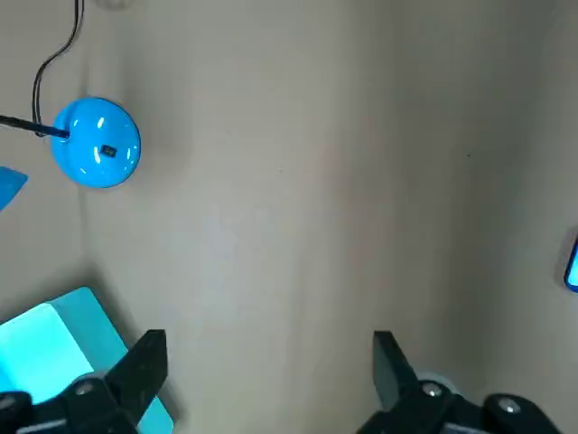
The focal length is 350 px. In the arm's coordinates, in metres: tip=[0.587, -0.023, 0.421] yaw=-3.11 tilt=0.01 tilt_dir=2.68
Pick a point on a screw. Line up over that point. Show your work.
Screw: pixel (507, 404)
Going straight down, the gripper lands at: (288, 219)
Offset right in the image: about 0.064 m
Offset up in the image: about 0.012 m (as if seen from straight overhead; perspective puts the point's pixel below the landing spot)
Image right, in the arm's axes = (cos(yaw), sin(yaw)) = (cos(-3.11), sin(-3.11)) = (-1.000, -0.032)
Image up, in the arm's axes = (-sin(yaw), cos(yaw)) = (0.032, -1.000)
Move = offset right * image right + offset up * image up = 0.064 * (-1.000, -0.032) + 0.012 * (0.032, -1.000) = (-0.064, -0.014) m
New position = tip + move = (0.587, -0.023) + (-0.064, -0.014) = (0.523, -0.037) m
Length of the move = sqrt((-0.064)^2 + (-0.014)^2) = 0.066 m
Lined up to begin with (within 0.02 m)? 0.066 >= 0.02, so no
